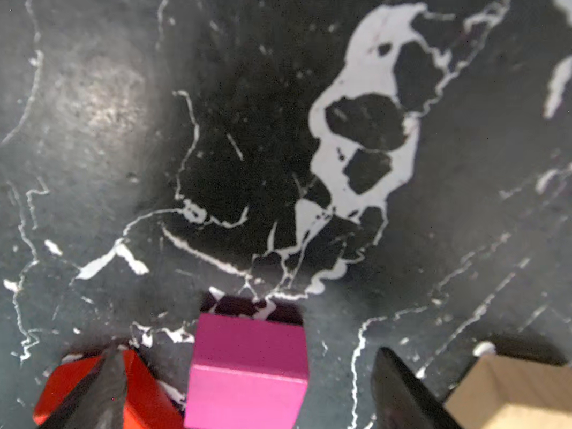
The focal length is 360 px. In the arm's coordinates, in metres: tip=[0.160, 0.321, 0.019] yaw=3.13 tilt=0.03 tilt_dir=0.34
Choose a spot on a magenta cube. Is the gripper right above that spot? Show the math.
Magenta cube: pixel (248, 375)
Going straight down, the gripper lands at: (253, 367)
Error right in the image: about -0.001 m
Error up in the image: about 0.002 m
Image right, in the arm's axes = (cos(yaw), sin(yaw)) = (cos(3.13), sin(3.13)) = (-1.000, 0.012)
Image up, in the arm's axes = (-sin(yaw), cos(yaw)) = (-0.012, -1.000)
Move = error right * image right + error up * image up = -0.001 * (-1.000, 0.012) + 0.002 * (-0.012, -1.000) = (0.001, -0.002) m
Goal = tip + move = (0.160, 0.321) + (0.001, -0.002) = (0.161, 0.319) m
Distance to move = sqrt(0.001^2 + (-0.002)^2) = 0.002 m
Lined up (within 0.02 m)? 0.002 < 0.02, so yes
